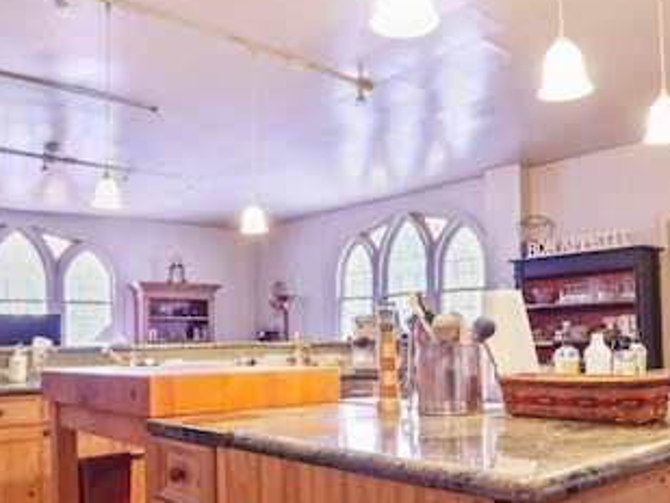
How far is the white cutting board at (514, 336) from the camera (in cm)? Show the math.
Edges: (498, 288), (518, 373)
Physical span ≈ 26.8 cm
Span in the image = √((518 − 498)² + (373 − 288)²) = 87 px
Focal length ≈ 680 px
Distance = focal length × physical span ÷ span in the image = 680 × 26.8 ÷ 87 = 209.5 cm
